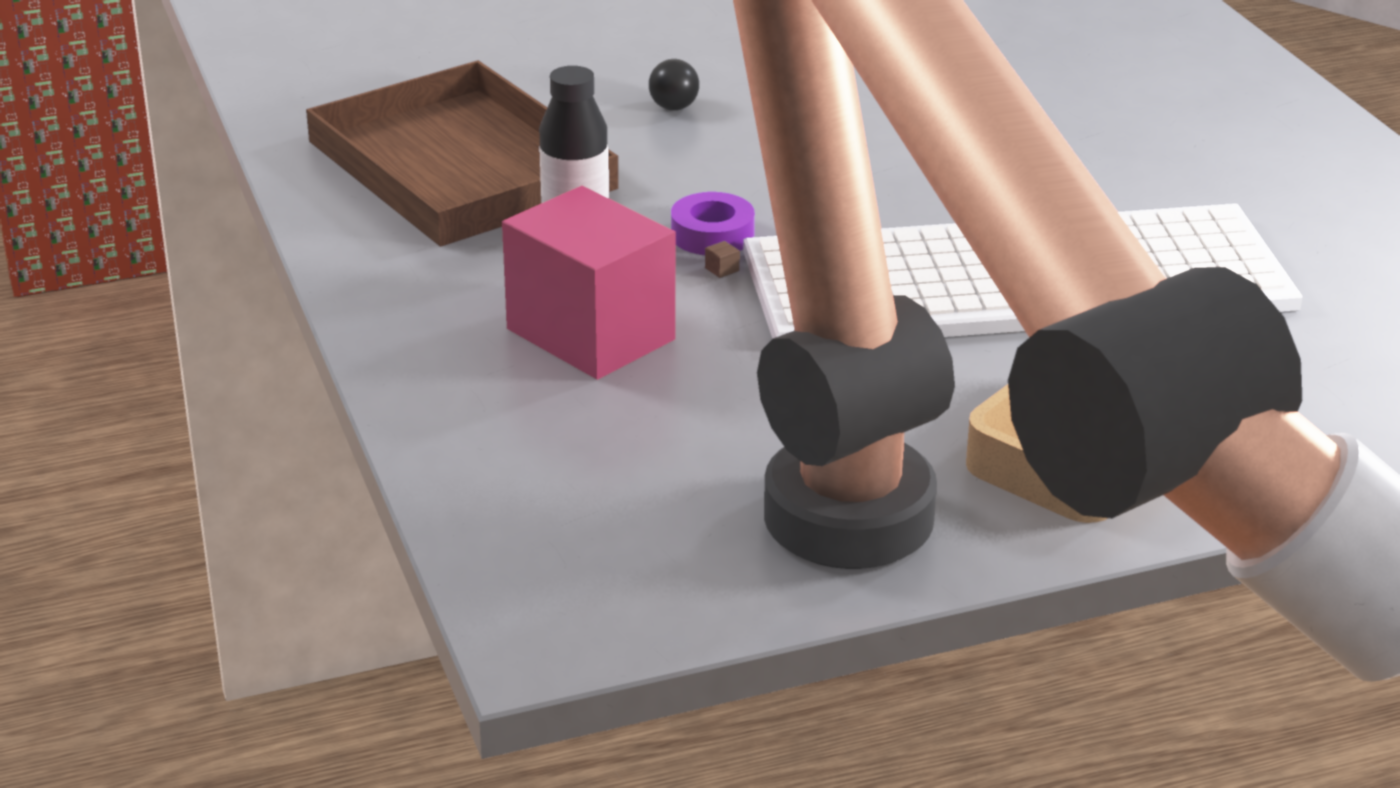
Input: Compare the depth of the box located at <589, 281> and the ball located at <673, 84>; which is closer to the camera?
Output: box
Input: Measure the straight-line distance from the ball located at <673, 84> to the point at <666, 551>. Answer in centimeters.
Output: 56
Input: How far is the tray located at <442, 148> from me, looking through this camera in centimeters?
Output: 182
